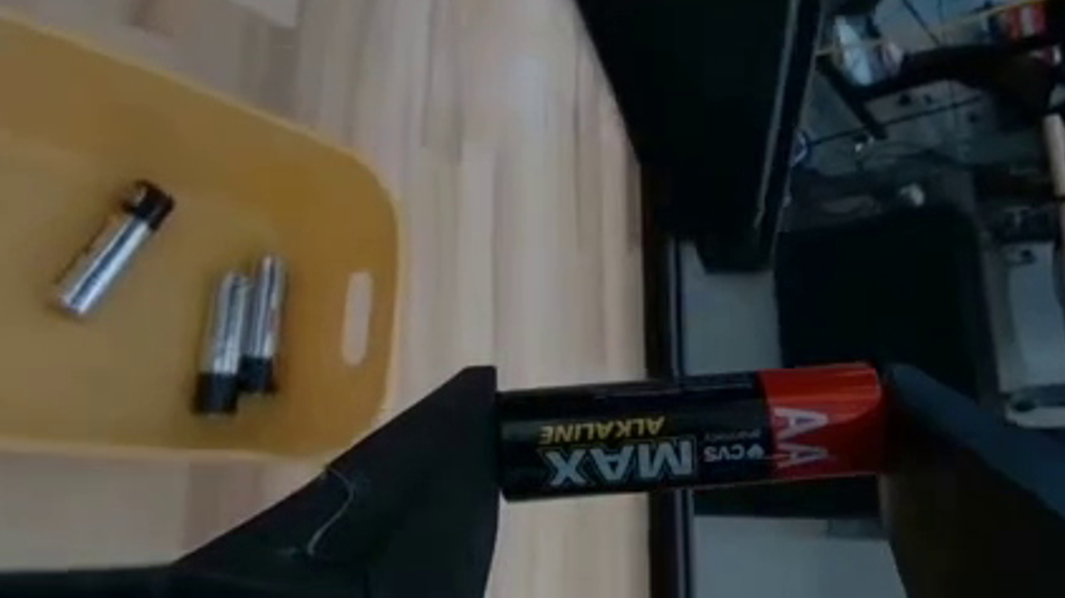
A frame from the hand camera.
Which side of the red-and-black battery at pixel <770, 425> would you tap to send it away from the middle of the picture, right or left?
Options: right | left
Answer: left
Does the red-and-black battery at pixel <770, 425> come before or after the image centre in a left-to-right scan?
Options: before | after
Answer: after
